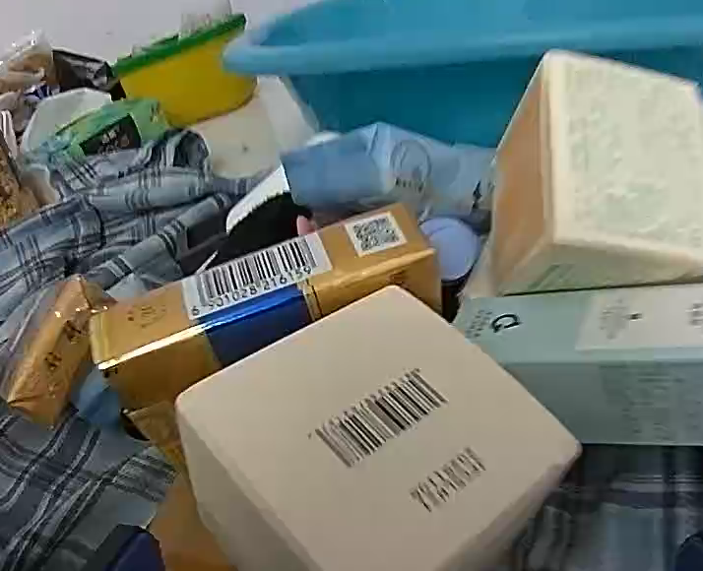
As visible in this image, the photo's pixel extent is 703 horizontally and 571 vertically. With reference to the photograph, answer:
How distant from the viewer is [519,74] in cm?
21.6

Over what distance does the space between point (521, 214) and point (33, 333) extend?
177 mm

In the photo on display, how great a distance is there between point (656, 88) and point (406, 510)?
114 millimetres

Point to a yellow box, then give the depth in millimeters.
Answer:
(607, 183), 121 millimeters

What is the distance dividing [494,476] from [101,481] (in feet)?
0.490

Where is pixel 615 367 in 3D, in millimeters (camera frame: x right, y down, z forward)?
(56, 17, 119)

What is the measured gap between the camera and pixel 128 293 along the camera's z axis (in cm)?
25.9

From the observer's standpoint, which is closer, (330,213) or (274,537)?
(274,537)

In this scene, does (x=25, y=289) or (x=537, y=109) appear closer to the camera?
(x=537, y=109)

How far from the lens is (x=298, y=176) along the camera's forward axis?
19.9 centimetres

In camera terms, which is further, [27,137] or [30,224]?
[27,137]

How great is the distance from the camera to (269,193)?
238 mm

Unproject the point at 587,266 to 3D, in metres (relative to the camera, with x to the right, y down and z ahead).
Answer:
(0.052, -0.005, 0.128)

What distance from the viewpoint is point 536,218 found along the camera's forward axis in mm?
128

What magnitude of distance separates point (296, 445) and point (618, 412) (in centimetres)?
7.3

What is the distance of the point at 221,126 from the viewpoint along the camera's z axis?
0.572 meters

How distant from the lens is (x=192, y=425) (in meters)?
0.108

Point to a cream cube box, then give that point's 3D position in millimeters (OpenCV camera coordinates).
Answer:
(368, 467), at (3, 32, 103)

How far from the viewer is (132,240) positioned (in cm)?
36.2

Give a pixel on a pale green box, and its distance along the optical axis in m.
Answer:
[625,357], 0.117 m

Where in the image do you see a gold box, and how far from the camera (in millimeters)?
(259, 308), 139 millimeters
